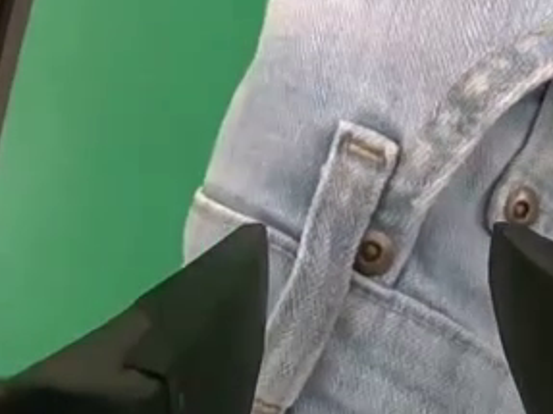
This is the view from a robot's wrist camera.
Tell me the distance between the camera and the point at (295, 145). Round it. 12 centimetres.
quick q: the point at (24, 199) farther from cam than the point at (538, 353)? Yes.
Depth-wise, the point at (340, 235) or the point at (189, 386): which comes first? The point at (189, 386).
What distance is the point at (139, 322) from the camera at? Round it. 7 centimetres.
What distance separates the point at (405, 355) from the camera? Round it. 12 centimetres.
